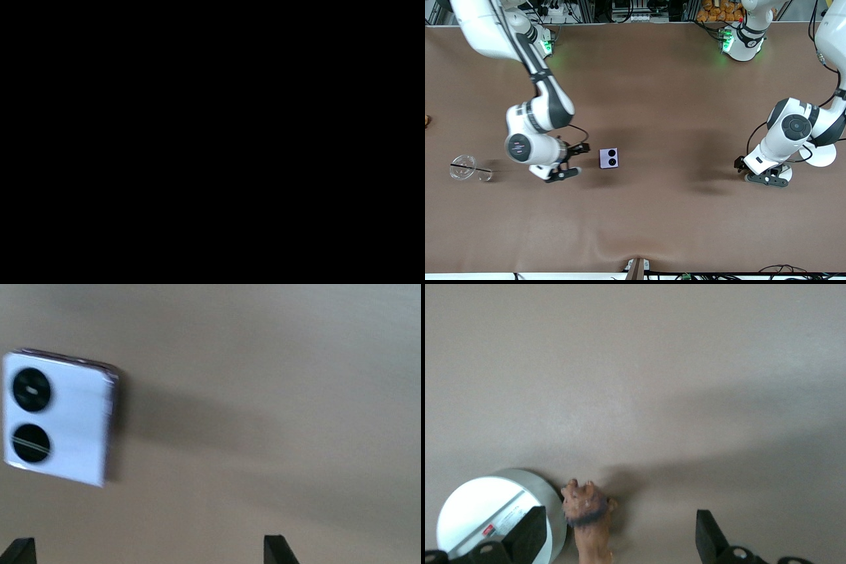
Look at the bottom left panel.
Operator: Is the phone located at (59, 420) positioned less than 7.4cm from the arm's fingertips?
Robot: No
